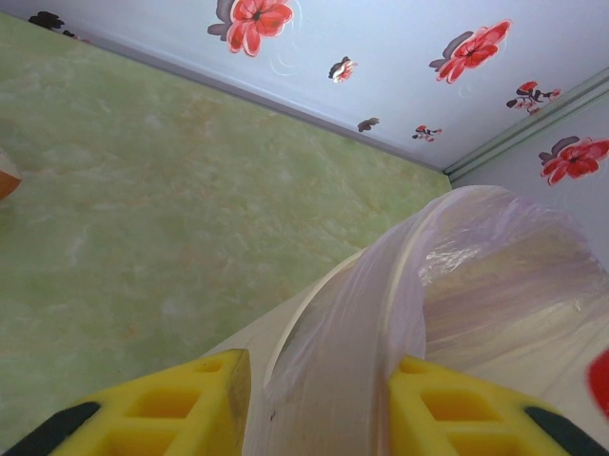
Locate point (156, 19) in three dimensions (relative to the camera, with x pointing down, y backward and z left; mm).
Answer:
(-246, -437, 175)

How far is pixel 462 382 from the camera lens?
0.071 meters

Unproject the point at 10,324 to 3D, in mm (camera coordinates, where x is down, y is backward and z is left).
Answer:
(73, -280, 222)

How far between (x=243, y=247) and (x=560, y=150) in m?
0.664

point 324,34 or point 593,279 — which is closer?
point 593,279

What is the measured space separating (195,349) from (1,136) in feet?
0.852

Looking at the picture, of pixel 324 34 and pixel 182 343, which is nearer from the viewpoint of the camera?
pixel 182 343

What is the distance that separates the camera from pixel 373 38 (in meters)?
0.518

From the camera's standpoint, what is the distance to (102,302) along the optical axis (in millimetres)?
323

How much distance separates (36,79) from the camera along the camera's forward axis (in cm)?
37.3

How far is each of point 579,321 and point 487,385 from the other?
19.2cm

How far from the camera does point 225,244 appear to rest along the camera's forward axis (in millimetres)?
423

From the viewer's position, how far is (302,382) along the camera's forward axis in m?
0.095

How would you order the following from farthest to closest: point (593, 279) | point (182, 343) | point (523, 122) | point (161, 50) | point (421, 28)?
1. point (523, 122)
2. point (421, 28)
3. point (161, 50)
4. point (182, 343)
5. point (593, 279)

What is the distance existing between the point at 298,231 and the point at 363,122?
0.947ft

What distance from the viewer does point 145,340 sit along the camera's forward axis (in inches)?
13.01

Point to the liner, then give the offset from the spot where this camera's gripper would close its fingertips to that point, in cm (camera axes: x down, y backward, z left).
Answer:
(343, 324), offset (-0.6, 0.2, -0.9)

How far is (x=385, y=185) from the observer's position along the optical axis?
2.215ft
